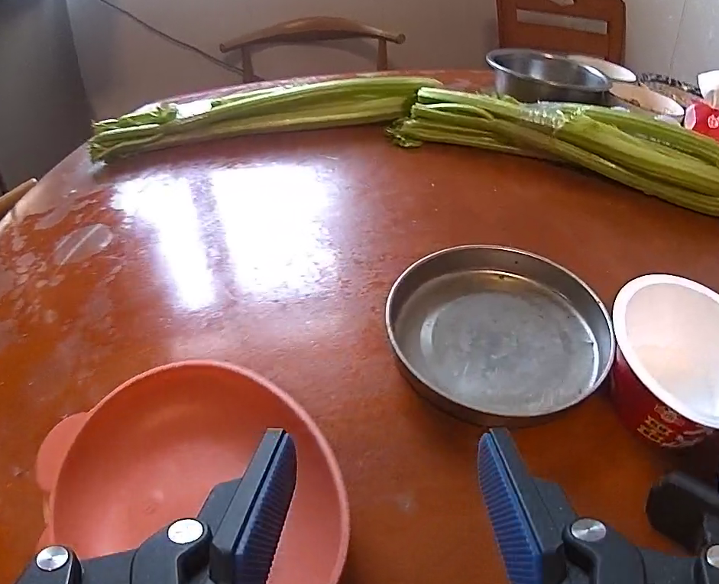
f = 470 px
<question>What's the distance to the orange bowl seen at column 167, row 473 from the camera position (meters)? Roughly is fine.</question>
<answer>Its depth is about 0.21 meters.</answer>
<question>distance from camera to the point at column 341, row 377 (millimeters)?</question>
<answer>The depth is 262 millimeters.</answer>
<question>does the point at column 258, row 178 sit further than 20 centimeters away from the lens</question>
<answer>Yes</answer>
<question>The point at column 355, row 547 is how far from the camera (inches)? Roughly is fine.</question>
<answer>Around 7 inches.</answer>
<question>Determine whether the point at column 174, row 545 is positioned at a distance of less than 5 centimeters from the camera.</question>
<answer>No</answer>
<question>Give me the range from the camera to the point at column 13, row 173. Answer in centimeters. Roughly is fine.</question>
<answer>The camera is 72 centimeters from the point at column 13, row 173.</answer>
